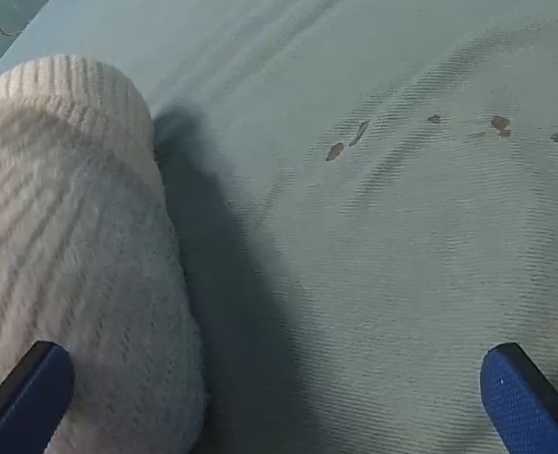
Distance from the spot at (225, 284) to the spot at (510, 336) (cm)? Return JSON.
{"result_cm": 12.5}
Find out if the spot at (316, 340) is farther than 42 centimetres from the camera
Return JSON.
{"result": false}
How far into the scene is the spot at (293, 155), counting from the camera (cm)? Return JSON.
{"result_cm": 22.6}
Of the two, the spot at (21, 248) and the spot at (233, 255), which one is farther back? Return JSON.
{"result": "spot at (233, 255)"}
By how much does the camera's distance to the spot at (303, 445) exceed its distance to the spot at (510, 336) (cm)? Return JSON.
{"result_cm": 2.5}
what depth is the spot at (225, 284) at
I need it in cm. Return JSON.
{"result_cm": 21.5}
